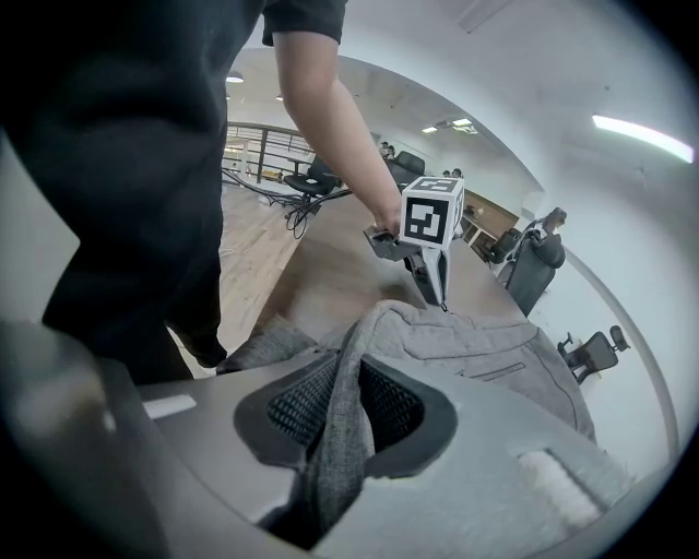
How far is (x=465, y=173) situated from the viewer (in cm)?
378.4

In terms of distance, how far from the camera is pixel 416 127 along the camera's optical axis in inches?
162.66

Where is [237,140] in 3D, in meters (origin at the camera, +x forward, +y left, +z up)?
(1.490, 1.389, 1.648)

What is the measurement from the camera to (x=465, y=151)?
3.711m

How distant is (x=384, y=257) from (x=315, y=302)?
15.0 cm

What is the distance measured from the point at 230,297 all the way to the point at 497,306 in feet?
4.354

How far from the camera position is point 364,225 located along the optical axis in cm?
46.3

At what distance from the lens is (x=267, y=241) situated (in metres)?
1.413

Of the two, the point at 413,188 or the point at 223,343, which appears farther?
the point at 223,343

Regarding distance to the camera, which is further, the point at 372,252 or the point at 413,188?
the point at 372,252

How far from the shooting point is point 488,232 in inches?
115.58

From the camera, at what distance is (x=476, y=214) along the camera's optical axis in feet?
11.348

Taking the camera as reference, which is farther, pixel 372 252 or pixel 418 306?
pixel 372 252

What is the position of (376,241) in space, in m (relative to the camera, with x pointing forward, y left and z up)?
(0.291, -0.048, 0.055)

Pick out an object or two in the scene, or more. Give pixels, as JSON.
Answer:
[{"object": "grey fabric strap", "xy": [352, 359]}]

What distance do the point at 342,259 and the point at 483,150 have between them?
18.662 feet

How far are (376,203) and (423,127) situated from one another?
256.07 inches

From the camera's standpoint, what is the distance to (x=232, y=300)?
920 mm
